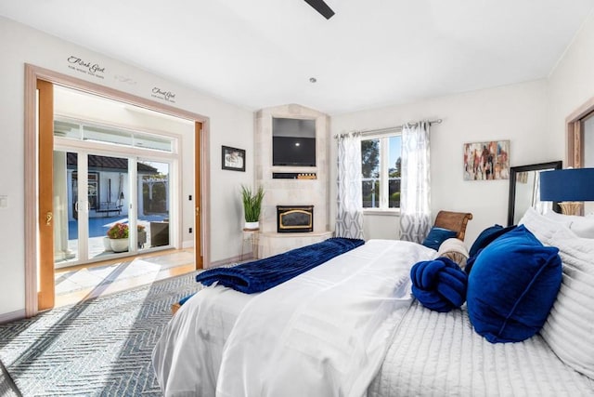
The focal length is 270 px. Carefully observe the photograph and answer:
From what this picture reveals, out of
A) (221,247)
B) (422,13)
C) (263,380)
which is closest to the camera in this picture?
(263,380)

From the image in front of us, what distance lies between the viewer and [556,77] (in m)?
3.04

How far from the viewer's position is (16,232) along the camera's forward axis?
2365mm

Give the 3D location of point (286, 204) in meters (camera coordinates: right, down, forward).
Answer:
(-0.19, 0.10, 4.66)

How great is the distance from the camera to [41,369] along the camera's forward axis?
1714 millimetres

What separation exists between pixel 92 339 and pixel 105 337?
8 cm

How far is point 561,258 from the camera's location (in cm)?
98

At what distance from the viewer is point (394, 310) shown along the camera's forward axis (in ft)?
3.90

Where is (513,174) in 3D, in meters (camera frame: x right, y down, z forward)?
(2.82, -0.31, 3.47)

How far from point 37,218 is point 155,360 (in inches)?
83.4

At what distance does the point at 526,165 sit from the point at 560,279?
11.0ft

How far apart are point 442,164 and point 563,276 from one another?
11.1 feet

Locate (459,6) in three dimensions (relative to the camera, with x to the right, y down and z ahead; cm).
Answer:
(132, -155, 216)

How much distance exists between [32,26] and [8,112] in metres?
0.84

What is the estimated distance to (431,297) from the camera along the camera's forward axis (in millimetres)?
1173

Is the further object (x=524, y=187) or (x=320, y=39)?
(x=524, y=187)

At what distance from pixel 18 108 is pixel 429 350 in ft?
11.5

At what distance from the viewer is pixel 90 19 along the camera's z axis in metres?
2.34

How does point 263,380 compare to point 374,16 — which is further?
point 374,16

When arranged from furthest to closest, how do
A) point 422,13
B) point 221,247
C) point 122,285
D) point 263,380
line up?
point 221,247 → point 122,285 → point 422,13 → point 263,380

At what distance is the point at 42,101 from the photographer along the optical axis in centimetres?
254

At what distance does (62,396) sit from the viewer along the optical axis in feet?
4.88

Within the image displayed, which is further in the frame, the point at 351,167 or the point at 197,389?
the point at 351,167
